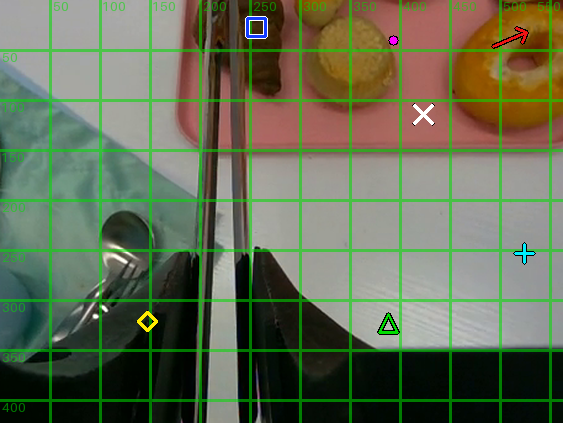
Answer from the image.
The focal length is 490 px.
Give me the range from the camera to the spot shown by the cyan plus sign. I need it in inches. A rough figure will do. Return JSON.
{"answer_in": 14}
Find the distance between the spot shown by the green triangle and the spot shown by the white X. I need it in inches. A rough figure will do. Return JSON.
{"answer_in": 6}
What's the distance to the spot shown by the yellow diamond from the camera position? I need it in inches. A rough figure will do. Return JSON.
{"answer_in": 4}
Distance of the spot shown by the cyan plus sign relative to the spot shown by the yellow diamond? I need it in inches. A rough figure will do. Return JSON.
{"answer_in": 13}
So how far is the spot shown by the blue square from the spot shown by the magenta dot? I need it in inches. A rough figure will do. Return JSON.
{"answer_in": 4}
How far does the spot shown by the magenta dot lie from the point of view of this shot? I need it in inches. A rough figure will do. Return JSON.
{"answer_in": 15}
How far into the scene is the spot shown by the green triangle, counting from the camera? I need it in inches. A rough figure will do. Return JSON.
{"answer_in": 13}
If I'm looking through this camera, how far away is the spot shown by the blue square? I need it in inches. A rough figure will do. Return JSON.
{"answer_in": 14}
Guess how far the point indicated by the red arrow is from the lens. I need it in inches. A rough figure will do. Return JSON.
{"answer_in": 14}
